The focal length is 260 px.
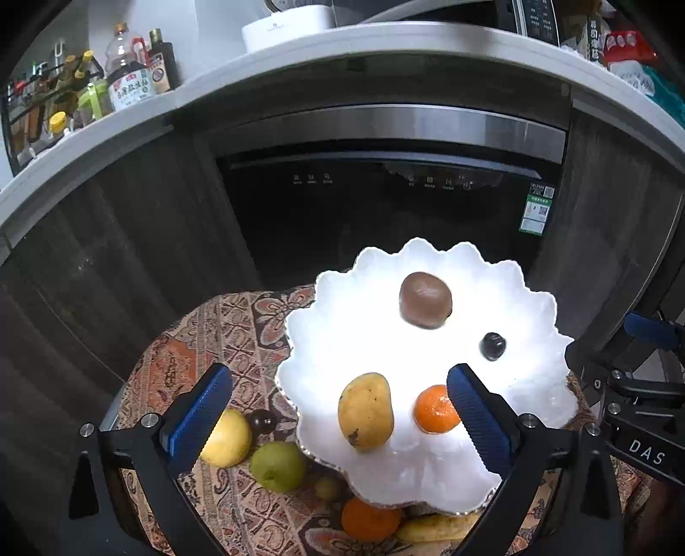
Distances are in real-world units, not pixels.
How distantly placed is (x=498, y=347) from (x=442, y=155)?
0.860 feet

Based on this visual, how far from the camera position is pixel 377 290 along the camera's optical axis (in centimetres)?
30.6

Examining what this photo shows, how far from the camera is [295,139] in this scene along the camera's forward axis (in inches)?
14.13

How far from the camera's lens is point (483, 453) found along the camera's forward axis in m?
0.067

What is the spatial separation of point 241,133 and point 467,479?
548mm

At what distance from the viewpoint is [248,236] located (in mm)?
552

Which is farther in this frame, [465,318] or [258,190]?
[258,190]

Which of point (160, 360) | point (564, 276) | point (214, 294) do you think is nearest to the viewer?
point (160, 360)

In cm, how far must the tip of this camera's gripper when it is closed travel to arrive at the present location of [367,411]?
9.7

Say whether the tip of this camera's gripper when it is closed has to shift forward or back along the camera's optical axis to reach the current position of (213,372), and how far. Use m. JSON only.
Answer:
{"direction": "back", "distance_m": 0.038}

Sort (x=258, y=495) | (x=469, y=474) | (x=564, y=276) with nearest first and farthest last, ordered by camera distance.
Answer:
(x=469, y=474) → (x=258, y=495) → (x=564, y=276)

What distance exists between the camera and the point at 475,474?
153 millimetres

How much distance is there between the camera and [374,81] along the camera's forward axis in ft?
0.863

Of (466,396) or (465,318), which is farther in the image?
(465,318)

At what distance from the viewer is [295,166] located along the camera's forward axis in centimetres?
39.6

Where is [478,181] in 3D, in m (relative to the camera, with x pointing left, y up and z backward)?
(-0.199, 0.156, -0.315)

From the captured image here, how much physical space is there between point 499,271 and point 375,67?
0.991 ft

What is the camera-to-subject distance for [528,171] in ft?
0.893

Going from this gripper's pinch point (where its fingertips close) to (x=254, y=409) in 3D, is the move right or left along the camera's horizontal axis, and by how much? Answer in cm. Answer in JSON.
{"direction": "left", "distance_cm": 9.1}

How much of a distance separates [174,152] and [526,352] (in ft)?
2.057

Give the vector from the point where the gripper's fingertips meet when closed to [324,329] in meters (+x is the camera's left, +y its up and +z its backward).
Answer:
(0.015, -0.006, -0.142)

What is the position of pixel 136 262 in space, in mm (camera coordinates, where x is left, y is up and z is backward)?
(349, 48, -354)

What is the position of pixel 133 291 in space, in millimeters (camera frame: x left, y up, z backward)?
(356, -2, -355)

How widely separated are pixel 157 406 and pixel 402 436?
0.975 feet

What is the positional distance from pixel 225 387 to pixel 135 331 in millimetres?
415

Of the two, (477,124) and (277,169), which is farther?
(277,169)

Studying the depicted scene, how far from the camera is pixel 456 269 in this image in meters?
0.296
